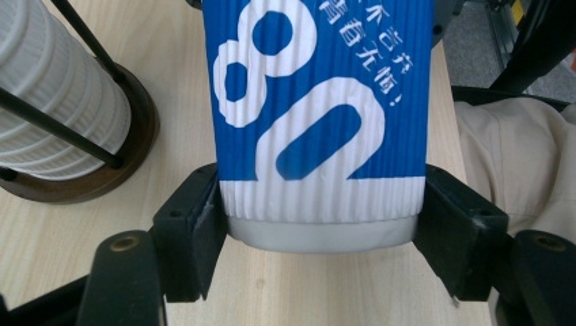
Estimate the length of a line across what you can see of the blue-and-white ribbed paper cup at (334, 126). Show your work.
Real size ≈ 5.0 cm
Edges: (215, 126), (425, 126)
Size in the image = 425 − 215 = 210 px
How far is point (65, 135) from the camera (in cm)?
13.8
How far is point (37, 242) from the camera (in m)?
0.181
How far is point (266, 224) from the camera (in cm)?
6.9
